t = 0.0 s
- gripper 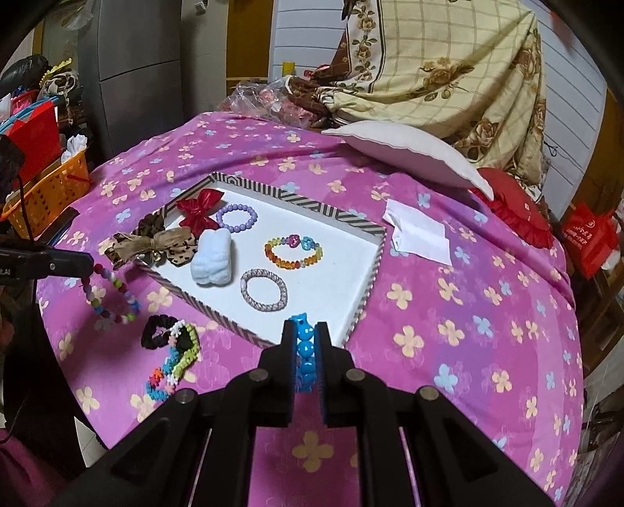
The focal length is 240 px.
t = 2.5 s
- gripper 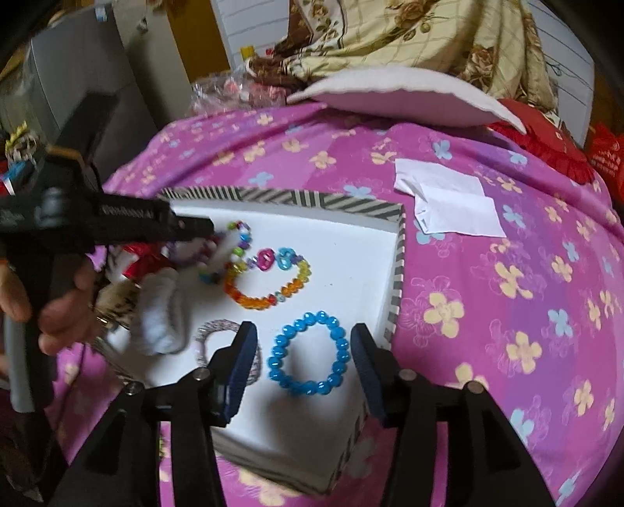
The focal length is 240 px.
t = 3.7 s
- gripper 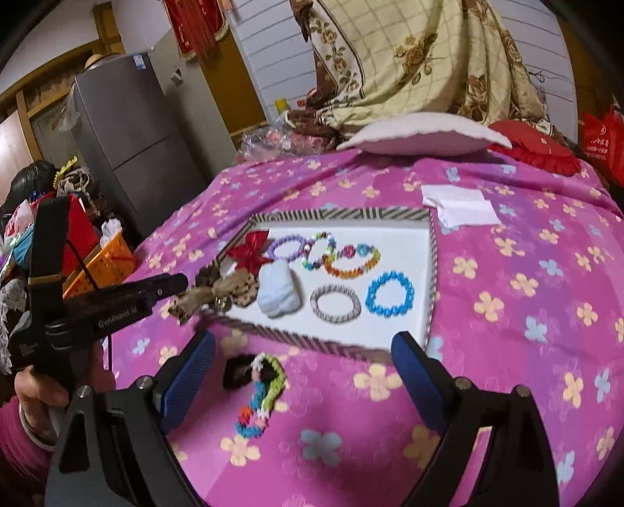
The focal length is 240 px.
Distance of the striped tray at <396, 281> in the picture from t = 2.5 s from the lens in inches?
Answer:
6.4
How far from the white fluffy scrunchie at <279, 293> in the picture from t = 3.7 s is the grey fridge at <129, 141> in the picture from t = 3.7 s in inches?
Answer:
55.0
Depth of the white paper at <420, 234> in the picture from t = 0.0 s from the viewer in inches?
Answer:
15.0
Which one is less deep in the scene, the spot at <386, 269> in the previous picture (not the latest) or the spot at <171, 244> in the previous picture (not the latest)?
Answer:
spot at <386, 269> in the previous picture (not the latest)
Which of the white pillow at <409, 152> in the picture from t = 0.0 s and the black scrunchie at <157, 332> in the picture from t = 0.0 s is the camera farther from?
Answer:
white pillow
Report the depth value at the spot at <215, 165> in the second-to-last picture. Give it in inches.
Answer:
15.6
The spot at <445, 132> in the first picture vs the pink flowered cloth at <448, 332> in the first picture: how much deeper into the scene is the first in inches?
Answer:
15.9
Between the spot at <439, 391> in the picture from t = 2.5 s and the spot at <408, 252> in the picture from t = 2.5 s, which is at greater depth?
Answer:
spot at <408, 252> in the picture from t = 2.5 s
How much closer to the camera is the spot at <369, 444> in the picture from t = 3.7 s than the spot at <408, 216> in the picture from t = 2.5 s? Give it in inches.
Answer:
3.1
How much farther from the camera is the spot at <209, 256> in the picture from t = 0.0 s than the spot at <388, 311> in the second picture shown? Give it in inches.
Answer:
4.2
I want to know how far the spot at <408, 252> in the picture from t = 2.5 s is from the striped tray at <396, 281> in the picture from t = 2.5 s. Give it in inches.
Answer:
2.5
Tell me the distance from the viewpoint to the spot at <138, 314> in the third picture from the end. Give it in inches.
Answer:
9.9
